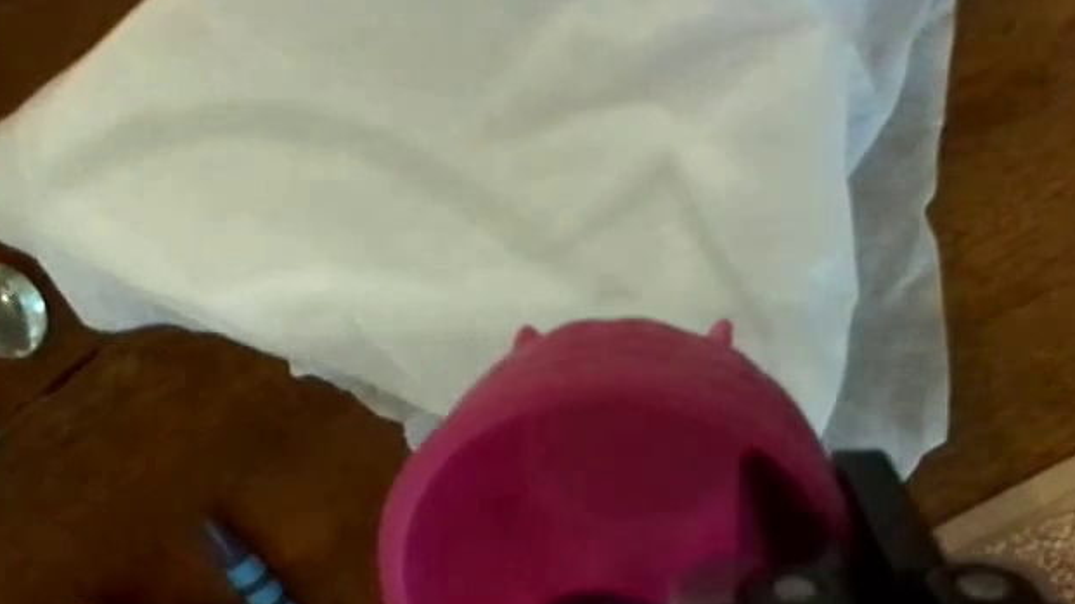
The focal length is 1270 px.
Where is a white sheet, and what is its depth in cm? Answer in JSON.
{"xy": [520, 118], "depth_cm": 22.0}
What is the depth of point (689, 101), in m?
0.211
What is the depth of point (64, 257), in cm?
23.4
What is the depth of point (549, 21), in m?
0.213
